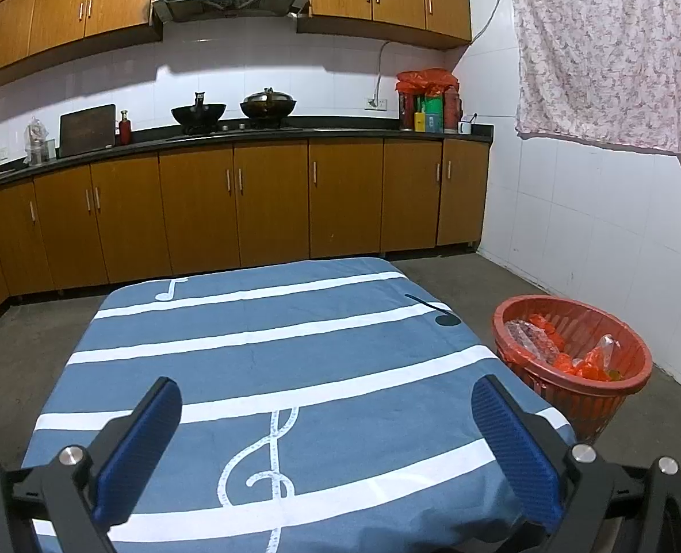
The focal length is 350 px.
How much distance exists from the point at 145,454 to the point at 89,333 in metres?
0.485

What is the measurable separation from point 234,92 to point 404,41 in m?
1.247

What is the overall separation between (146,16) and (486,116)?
2.133 meters

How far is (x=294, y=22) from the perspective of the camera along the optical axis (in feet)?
6.194

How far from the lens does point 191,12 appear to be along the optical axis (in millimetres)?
1544

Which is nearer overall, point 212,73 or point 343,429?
point 343,429

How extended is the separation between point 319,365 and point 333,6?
80.79 inches

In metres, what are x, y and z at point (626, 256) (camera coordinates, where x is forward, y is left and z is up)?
(1.201, -1.285, 0.099)

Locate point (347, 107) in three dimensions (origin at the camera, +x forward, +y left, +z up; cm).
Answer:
(221.3, -5.6, 114.8)

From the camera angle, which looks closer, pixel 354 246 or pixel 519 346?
pixel 519 346

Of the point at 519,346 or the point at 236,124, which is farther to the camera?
the point at 236,124

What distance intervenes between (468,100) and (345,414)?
2.424 metres

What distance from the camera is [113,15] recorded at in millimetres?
1232

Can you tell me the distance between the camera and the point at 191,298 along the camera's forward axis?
1.809 feet

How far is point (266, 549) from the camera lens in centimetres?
18.9

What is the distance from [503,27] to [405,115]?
3.088 feet

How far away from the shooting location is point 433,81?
208.6 cm

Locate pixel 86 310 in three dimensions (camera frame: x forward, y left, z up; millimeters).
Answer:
(1486, 1317, -172)

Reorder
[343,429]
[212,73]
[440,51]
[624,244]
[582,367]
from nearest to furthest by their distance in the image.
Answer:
[343,429] < [582,367] < [624,244] < [212,73] < [440,51]

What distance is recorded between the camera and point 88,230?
1.490 m

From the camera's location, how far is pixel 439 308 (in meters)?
0.519

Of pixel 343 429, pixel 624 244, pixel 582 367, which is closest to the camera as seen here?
pixel 343 429

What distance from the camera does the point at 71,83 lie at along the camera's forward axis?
1550mm
